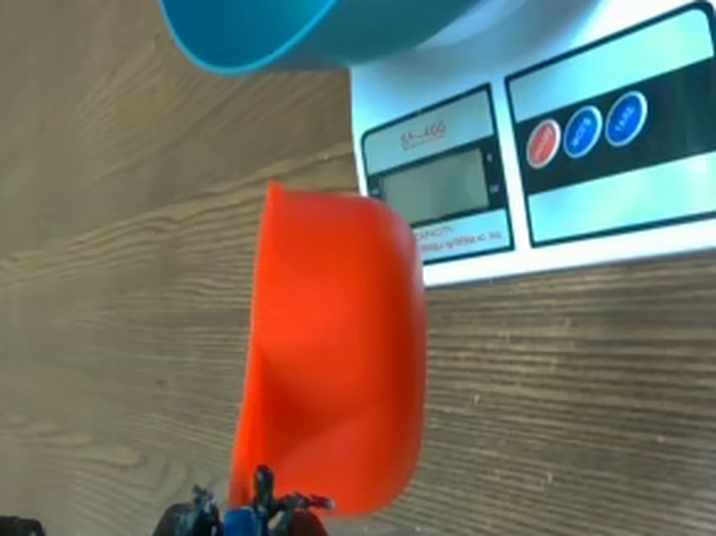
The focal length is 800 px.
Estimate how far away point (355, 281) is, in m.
0.132
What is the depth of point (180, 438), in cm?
48.3
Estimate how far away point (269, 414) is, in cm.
12.8
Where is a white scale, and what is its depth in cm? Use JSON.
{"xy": [572, 136], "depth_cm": 23.8}
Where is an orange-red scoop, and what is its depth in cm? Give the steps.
Position in the image: (335, 362)
Opposite edges: (320, 493), (357, 198)
Size in pixels = √((357 - 320)² + (493 - 198)²) = 297 px
Real size ≈ 5.2 cm
Depth = focal length × real size / size in pixels = 800 × 5.2 / 297 = 14.0 cm
